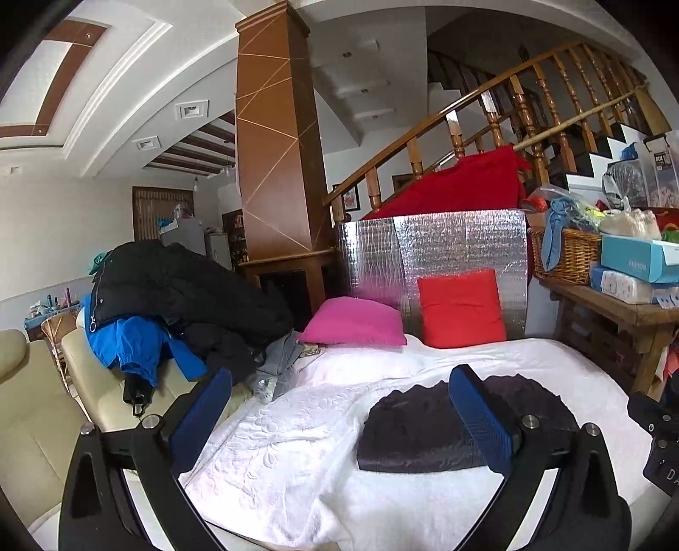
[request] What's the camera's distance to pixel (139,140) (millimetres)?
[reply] approx. 2167mm
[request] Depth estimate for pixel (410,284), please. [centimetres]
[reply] approx. 131.6cm
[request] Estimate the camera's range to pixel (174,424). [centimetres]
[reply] approx. 6.8cm
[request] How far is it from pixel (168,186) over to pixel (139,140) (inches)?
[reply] approx. 72.3in
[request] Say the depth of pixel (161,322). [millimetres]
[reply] approx. 630mm
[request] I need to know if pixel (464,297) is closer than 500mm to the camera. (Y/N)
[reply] N
